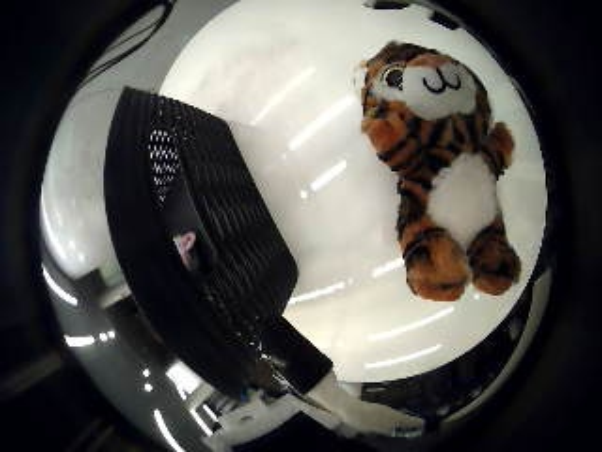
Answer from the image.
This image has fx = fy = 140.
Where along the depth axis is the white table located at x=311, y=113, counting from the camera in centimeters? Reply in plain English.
From the look of it, the white table located at x=311, y=113 is 11.1 cm from the camera.
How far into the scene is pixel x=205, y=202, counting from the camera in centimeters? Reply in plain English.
In camera coordinates, pixel x=205, y=202 has a depth of 8.5 cm.
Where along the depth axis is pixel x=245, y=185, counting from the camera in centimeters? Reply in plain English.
Looking through the camera, pixel x=245, y=185 is about 13.3 cm away.
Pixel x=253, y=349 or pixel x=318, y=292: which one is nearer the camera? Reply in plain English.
Depth-wise, of pixel x=253, y=349 and pixel x=318, y=292, the nearer is pixel x=253, y=349.
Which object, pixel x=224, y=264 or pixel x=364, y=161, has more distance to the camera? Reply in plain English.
Given pixel x=224, y=264 and pixel x=364, y=161, the farther one from the lens is pixel x=364, y=161.
